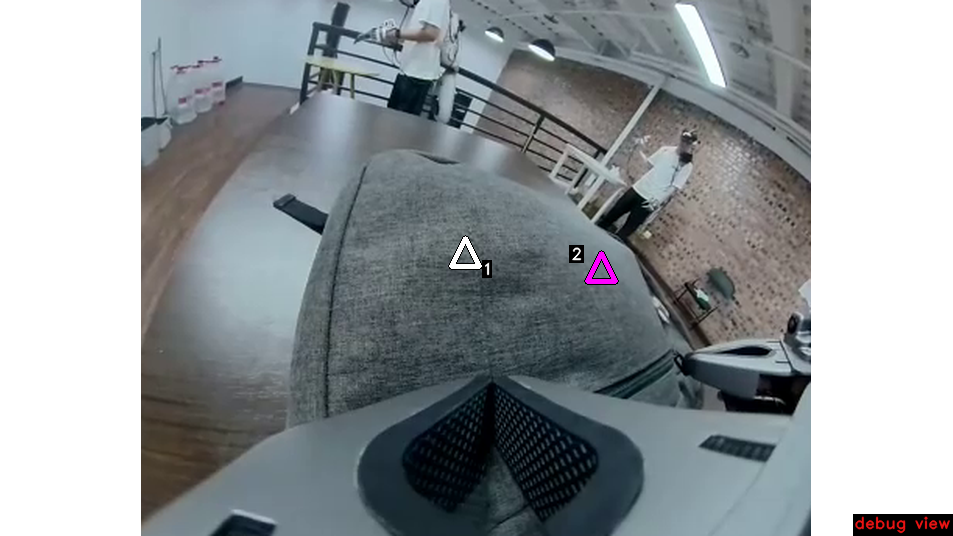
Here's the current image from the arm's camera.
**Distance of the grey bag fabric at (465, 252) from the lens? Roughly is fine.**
The depth is 13 centimetres.

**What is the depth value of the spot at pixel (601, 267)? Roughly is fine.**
About 15 centimetres.

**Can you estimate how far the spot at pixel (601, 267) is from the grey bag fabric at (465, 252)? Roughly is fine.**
The distance is about 10 centimetres.

